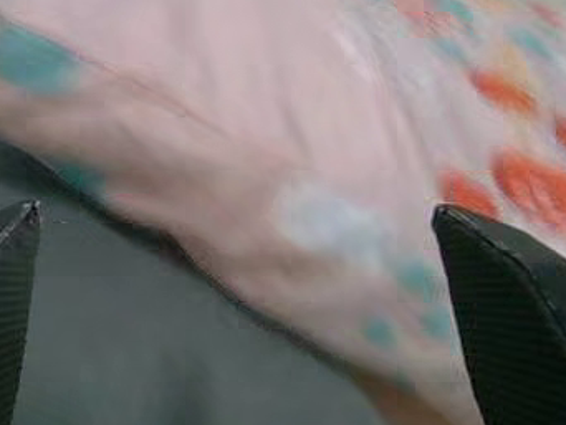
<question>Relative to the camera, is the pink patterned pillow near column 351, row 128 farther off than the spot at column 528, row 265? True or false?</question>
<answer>true</answer>
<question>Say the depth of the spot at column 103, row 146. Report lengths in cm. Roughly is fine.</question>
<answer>I'd estimate 24cm.</answer>
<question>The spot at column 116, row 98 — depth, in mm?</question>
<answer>229mm, roughly.</answer>
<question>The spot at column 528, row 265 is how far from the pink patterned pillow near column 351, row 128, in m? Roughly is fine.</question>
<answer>It comes to 0.17m.</answer>
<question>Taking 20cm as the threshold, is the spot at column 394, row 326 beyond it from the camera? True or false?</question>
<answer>true</answer>
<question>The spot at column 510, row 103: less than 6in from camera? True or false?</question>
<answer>false</answer>
